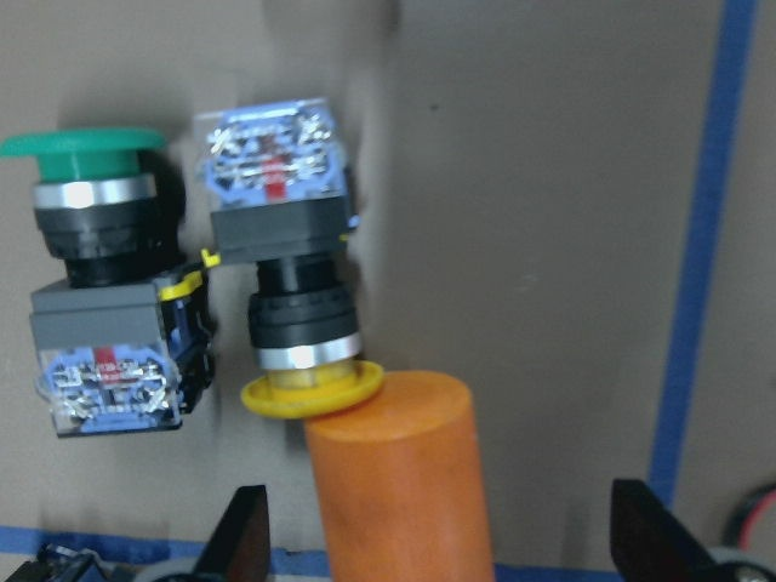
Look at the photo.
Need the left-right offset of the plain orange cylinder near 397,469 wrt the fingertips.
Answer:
left 0.011 m
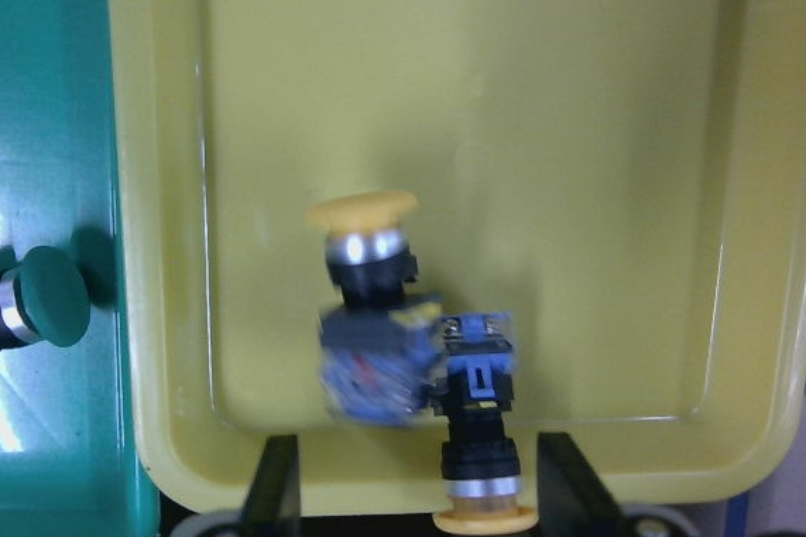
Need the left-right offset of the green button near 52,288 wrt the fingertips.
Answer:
left 0.126 m
